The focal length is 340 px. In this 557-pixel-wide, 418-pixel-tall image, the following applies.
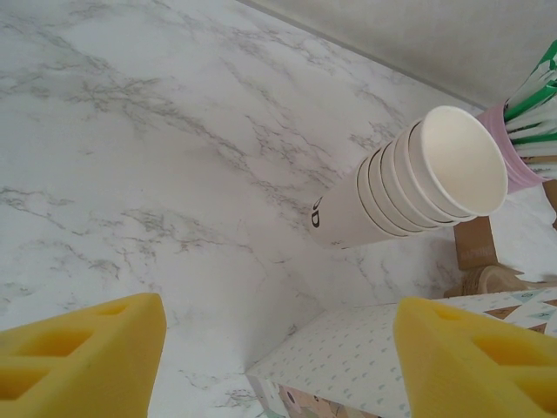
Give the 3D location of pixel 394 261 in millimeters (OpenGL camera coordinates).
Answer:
(153, -69, -440)

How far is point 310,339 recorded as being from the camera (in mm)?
286

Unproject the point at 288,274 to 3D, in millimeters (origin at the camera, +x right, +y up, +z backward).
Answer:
(13, -72, -369)

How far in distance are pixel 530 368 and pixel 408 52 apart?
2.070 ft

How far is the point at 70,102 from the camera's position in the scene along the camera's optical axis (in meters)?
0.33

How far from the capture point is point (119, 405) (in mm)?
71

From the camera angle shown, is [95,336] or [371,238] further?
[371,238]

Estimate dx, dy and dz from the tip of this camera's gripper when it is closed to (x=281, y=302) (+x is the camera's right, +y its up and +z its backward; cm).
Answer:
(0.4, -6.9, -26.0)

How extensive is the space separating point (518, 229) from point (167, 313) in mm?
513

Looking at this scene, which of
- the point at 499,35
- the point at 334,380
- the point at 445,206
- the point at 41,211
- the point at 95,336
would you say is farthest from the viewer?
the point at 499,35

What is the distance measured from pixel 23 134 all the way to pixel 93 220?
0.10 meters

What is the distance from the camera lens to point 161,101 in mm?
369

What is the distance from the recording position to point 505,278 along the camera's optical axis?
414 millimetres

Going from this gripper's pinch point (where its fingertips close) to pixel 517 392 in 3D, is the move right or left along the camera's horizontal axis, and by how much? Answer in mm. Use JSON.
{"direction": "right", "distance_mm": 37}

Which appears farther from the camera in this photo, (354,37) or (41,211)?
(354,37)

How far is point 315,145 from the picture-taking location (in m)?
0.45

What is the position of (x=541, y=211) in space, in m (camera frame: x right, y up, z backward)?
(0.443, -0.005, -0.561)

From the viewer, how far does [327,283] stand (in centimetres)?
38.7

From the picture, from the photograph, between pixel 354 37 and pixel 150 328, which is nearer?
pixel 150 328

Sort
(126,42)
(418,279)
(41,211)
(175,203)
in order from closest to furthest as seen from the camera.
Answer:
(41,211) → (175,203) → (126,42) → (418,279)

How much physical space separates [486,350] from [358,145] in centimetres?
43.2

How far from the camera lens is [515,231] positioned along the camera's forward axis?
507 mm

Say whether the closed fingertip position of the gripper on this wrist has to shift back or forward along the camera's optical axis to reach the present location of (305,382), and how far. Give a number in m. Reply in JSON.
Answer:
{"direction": "forward", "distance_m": 0.127}

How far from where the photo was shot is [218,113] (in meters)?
0.40

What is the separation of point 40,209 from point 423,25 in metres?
0.57

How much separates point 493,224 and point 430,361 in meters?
0.48

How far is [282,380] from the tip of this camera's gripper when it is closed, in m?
0.18
